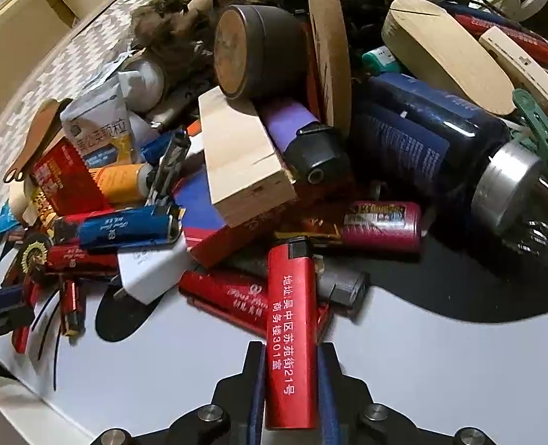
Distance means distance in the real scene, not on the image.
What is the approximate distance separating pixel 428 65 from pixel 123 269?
0.196m

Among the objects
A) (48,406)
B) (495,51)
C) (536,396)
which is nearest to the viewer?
(536,396)

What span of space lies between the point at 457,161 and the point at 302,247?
7.2cm

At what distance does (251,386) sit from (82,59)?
2.632ft

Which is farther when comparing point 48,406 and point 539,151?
point 48,406

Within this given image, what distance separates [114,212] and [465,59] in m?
0.215

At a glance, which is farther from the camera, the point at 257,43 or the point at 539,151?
the point at 257,43

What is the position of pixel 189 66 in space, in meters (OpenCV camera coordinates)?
(-0.076, -0.142, 0.254)

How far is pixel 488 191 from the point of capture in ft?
0.323

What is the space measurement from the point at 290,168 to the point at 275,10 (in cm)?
8.9

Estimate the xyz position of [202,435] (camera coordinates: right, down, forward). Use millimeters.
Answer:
(-18, 50, 62)

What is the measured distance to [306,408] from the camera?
0.301ft

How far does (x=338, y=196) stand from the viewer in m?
0.153

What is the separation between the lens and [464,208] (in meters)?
0.111

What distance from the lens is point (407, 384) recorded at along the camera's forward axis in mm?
102

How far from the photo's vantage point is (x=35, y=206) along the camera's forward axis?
0.234 meters

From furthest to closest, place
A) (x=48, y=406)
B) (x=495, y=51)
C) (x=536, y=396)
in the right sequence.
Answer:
(x=48, y=406)
(x=495, y=51)
(x=536, y=396)

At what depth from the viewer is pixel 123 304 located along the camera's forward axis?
0.176m

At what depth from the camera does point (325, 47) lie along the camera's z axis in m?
0.115

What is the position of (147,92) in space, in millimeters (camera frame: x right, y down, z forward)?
(-105, -112, 237)

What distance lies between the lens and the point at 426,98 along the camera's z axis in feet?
0.384

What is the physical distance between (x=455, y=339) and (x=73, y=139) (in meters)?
0.281
